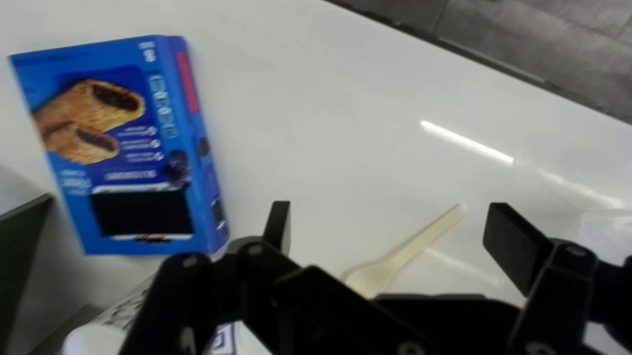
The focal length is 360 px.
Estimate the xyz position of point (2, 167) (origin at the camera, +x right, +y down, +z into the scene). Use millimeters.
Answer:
(-350, -13, 402)

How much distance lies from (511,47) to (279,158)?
94.1 cm

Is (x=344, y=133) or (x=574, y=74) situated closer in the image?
(x=344, y=133)

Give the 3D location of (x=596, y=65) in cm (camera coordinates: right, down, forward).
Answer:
(75.8, -31.1, 98.6)

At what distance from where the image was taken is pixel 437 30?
3.344 feet

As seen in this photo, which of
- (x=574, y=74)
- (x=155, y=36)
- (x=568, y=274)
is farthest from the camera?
(x=574, y=74)

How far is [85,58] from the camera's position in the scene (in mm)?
295

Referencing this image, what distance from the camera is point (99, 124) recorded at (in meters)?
0.311

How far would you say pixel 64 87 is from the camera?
0.307 metres

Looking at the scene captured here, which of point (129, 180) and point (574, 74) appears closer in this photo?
point (129, 180)

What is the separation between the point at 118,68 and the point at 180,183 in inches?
4.13

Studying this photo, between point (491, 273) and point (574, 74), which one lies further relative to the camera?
point (574, 74)

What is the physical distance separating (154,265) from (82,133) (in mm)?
168

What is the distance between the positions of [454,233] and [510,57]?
2.889 ft

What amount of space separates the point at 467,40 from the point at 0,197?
1.066 m

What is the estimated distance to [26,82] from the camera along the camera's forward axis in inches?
12.29

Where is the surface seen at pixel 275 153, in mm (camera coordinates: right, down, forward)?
(-39, -25, 339)

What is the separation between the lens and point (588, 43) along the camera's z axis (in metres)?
0.971

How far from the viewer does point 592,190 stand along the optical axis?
0.994 ft

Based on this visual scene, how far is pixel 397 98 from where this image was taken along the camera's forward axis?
0.992 feet

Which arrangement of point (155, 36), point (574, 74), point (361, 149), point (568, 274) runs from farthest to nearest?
point (574, 74) → point (361, 149) → point (155, 36) → point (568, 274)

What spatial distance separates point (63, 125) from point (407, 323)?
35.1cm

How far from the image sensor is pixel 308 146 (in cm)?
33.1
